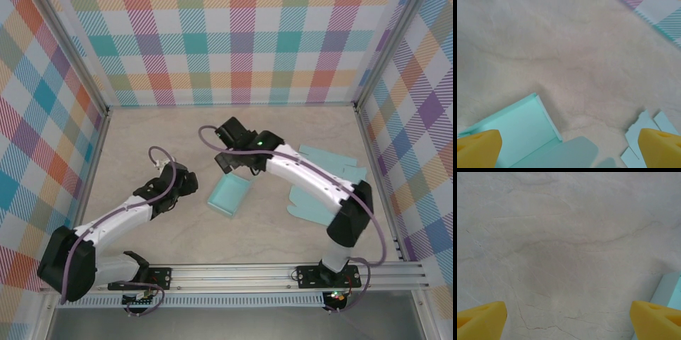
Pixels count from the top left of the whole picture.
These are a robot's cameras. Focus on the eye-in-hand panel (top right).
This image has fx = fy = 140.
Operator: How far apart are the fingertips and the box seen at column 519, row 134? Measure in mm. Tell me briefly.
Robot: Close to 225 mm.
